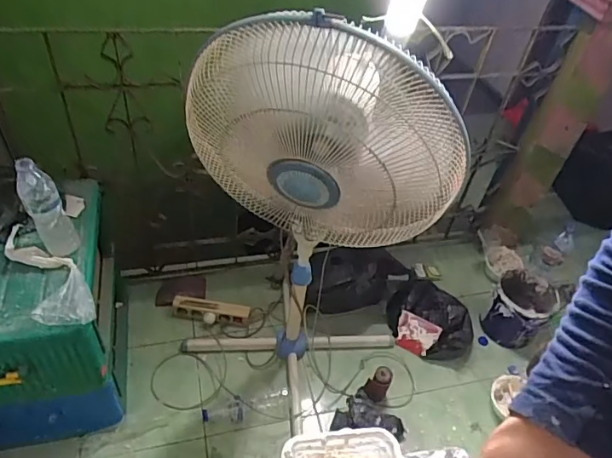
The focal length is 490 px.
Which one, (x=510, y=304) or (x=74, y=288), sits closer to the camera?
(x=74, y=288)

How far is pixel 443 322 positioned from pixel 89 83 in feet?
3.78

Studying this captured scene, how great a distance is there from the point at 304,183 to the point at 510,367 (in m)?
1.14

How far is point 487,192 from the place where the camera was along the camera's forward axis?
1791 mm

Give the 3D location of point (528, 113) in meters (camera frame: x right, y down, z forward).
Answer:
(0.776, -0.402, 1.706)

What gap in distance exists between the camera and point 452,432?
1.35 m

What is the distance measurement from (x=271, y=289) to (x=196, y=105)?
935 millimetres

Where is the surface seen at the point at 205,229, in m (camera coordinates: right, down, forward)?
(-0.293, 0.001, 1.441)

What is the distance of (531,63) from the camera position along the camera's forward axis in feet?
5.19

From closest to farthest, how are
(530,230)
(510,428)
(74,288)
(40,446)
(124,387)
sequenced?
(510,428) < (74,288) < (40,446) < (124,387) < (530,230)

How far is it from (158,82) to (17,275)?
19.43 inches

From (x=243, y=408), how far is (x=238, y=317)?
0.28m

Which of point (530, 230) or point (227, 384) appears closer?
point (227, 384)

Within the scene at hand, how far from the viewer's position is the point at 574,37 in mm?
1642

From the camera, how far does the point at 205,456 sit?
48.40 inches

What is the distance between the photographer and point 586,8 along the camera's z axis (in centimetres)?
157.4

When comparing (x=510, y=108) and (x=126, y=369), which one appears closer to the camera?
(x=126, y=369)

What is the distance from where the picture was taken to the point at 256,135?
0.68m

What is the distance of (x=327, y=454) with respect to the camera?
1.571 ft

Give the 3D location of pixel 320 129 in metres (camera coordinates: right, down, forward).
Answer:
(0.020, -0.132, 0.656)

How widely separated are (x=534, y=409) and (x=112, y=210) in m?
1.18

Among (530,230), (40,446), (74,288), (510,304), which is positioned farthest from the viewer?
(530,230)

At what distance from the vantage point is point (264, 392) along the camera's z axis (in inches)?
53.48
